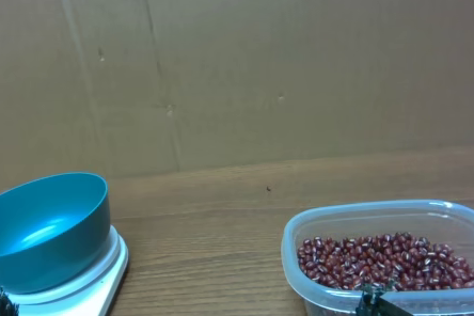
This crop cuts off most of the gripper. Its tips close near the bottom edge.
lateral move to align with the white scale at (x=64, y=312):
Left: 12.1 centimetres
lateral move to align with the teal-blue bowl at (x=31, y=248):
Left: 13.7 centimetres
jaw tips to the teal-blue bowl forward along the gripper's axis:
17.6 centimetres
